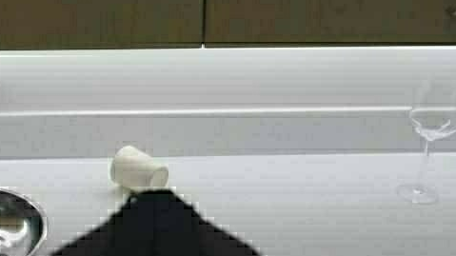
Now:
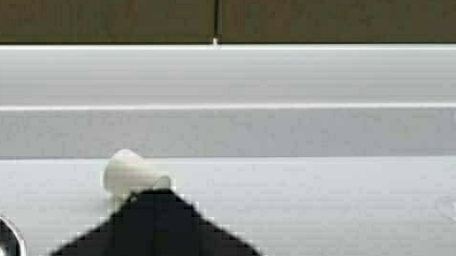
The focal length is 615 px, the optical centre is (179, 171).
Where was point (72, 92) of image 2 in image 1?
[84, 99]
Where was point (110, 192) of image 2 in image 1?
[118, 183]
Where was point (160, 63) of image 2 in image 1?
[159, 72]
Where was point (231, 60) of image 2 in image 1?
[221, 69]
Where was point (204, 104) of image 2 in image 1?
[198, 108]
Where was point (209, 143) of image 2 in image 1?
[203, 141]
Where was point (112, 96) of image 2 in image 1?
[118, 102]
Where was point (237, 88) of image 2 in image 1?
[226, 93]
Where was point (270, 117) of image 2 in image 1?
[255, 119]
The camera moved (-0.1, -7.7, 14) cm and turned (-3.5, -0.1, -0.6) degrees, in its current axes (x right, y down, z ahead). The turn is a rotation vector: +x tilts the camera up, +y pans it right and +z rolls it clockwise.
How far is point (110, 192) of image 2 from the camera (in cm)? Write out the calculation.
In image 1: (118, 183)
Lens distortion: small
Corrected for the turn = (118, 183) rotated by (3.5, 0.1, 0.6) degrees = (119, 145)
Shift in y = 145 - 192 = -47 px
Pixels from centre = 145 - 171 = -26 px
Depth = (focal length · move down - pixels from centre · move ahead) / shift = (615 · (-7.7) - (-26) · 14) / (-47) = (-4735.5 - (-364)) / (-47) = -4371.5 / (-47) = 93.0 cm
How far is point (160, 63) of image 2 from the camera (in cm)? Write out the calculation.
In image 1: (159, 72)
Lens distortion: small
Corrected for the turn = (159, 72) rotated by (3.5, 0.1, 0.6) degrees = (161, 33)
Shift in y = 33 - 63 = -30 px
Pixels from centre = 33 - 171 = -138 px
Depth = (focal length · move down - pixels from centre · move ahead) / shift = (615 · (-7.7) - (-138) · 14) / (-30) = (-4735.5 - (-1932)) / (-30) = -2803.5 / (-30) = 93.5 cm
